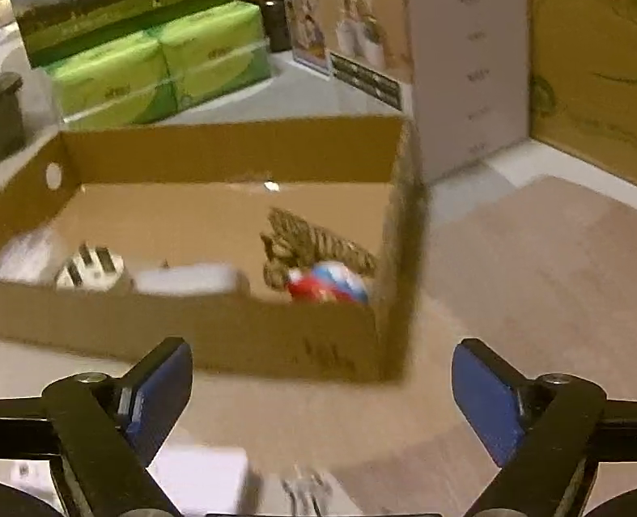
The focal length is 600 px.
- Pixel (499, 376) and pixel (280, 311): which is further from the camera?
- Pixel (280, 311) is further.
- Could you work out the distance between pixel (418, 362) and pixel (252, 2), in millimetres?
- About 583 mm, straight-line.
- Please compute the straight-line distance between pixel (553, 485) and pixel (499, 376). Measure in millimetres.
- 40 mm
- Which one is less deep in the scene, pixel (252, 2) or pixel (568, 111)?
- Pixel (568, 111), I think.
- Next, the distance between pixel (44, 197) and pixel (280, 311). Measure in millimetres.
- Around 322 mm.
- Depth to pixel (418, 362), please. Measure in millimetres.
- Estimated at 356 mm.
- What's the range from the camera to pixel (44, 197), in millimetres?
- Close to 524 mm.
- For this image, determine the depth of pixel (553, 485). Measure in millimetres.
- I'd estimate 66 mm.
